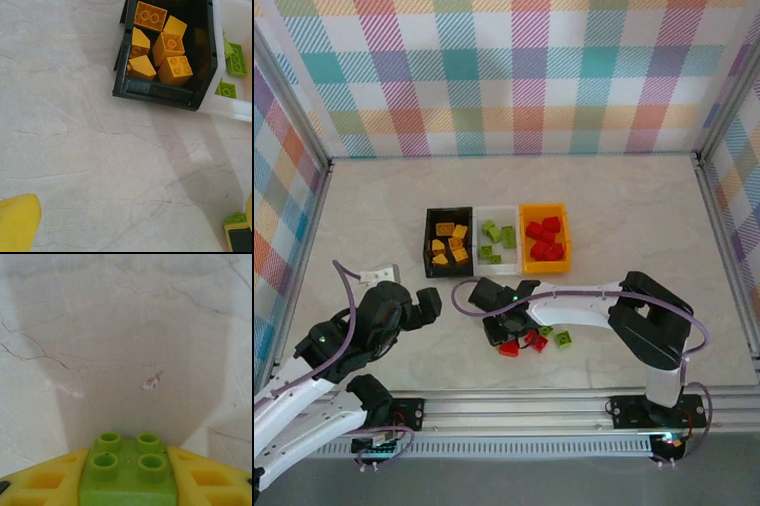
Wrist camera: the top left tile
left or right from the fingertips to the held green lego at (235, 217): Right.
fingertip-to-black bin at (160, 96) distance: 19.5 centimeters.
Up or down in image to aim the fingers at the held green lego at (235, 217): Down.
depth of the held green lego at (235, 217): 27.4 centimeters.
